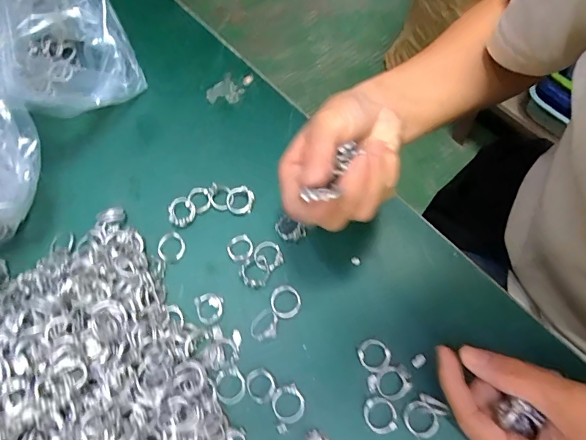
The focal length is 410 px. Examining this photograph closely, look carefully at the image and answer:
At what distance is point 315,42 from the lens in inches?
54.88

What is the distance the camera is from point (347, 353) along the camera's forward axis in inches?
11.39

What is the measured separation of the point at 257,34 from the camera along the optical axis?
1.330 m

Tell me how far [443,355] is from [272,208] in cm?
16.7

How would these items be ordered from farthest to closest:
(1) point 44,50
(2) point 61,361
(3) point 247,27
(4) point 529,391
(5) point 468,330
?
(3) point 247,27
(1) point 44,50
(5) point 468,330
(2) point 61,361
(4) point 529,391

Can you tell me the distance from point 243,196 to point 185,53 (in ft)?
0.573

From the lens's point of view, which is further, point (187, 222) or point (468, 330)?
point (187, 222)

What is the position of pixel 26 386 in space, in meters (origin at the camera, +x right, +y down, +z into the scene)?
(-0.156, 0.097, 0.246)

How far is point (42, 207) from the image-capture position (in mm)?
355

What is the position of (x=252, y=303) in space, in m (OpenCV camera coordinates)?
(-0.030, 0.062, 0.310)

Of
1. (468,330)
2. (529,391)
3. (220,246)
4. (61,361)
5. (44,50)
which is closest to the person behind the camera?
(529,391)

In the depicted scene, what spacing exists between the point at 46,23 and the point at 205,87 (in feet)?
0.581

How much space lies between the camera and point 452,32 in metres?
0.343

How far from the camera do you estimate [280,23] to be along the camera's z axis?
138.7 centimetres

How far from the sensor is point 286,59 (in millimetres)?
1246

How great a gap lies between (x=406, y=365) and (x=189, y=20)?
1.262 ft

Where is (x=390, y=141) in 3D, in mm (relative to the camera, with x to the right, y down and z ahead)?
(64, -51, 270)

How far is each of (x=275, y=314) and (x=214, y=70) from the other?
0.238 meters

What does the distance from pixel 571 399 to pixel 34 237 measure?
39.2cm

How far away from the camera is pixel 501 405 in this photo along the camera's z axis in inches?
8.90

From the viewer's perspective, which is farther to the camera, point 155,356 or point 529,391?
point 155,356

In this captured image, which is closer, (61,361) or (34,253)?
(61,361)

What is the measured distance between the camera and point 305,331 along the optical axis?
29.7cm
